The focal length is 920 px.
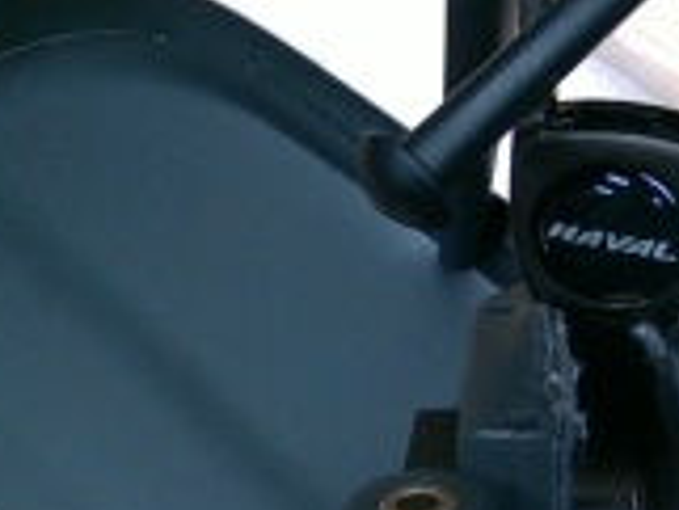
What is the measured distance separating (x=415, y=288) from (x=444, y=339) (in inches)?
0.65

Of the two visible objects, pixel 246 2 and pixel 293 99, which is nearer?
pixel 293 99

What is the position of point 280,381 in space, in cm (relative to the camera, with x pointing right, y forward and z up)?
(-1.5, 25.4, -3.4)

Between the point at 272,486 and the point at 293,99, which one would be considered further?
the point at 293,99

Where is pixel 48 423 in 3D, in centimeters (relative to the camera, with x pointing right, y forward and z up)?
(-7.4, 25.7, -4.5)

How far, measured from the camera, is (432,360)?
0.251 m

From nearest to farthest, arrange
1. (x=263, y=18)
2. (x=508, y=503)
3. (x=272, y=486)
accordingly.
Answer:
(x=508, y=503) → (x=272, y=486) → (x=263, y=18)

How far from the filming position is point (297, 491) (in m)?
0.245

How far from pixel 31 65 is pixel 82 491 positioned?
0.400ft

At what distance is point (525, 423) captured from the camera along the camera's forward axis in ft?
0.241

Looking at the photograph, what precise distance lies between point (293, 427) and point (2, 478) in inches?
2.95

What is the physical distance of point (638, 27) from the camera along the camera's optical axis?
0.279 m

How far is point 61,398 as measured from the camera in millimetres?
259

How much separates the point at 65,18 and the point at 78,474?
0.125m

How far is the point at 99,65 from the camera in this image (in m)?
0.286

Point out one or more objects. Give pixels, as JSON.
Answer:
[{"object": "black carabiner keychain", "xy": [613, 225]}]

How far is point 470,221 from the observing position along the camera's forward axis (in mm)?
235

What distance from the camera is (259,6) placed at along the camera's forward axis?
291 millimetres
